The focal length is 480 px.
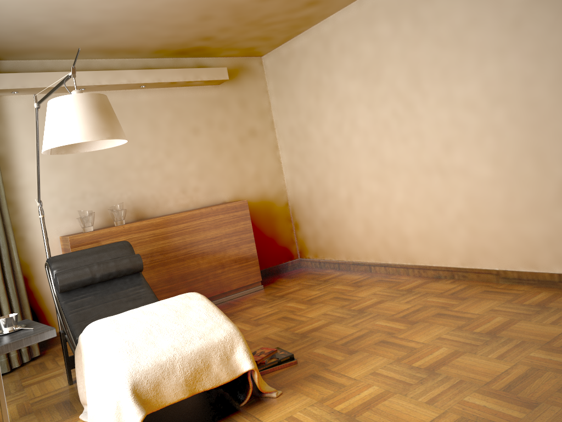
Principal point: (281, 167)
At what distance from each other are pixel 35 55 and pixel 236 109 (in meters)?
2.05

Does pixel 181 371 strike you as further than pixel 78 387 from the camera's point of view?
No

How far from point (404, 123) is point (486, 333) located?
1900mm

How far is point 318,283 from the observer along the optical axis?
458 cm

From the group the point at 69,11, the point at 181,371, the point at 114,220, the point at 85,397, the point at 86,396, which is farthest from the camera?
the point at 114,220

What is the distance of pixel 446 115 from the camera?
3.72m

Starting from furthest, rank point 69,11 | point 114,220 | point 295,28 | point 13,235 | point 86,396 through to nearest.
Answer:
point 295,28, point 114,220, point 13,235, point 69,11, point 86,396

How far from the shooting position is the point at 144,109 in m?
4.80

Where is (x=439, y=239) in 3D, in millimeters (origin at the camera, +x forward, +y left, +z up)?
(3934, -1285, -584)

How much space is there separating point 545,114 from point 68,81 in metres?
3.73

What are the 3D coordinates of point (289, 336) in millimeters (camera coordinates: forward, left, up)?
(3236, -57, -1125)

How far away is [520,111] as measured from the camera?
3.24m

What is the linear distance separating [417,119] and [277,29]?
1.68m

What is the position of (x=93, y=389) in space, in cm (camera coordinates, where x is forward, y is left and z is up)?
(229, 88, -105)

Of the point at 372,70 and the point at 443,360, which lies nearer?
the point at 443,360

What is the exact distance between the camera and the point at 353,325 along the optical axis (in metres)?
3.20

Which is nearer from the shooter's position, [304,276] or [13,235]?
[13,235]

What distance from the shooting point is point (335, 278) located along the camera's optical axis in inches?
184

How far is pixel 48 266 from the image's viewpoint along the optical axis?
3299 millimetres

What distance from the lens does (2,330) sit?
98.1 inches

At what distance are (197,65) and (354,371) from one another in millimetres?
3663

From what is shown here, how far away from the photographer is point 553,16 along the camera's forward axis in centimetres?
299

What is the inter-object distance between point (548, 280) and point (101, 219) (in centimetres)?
366
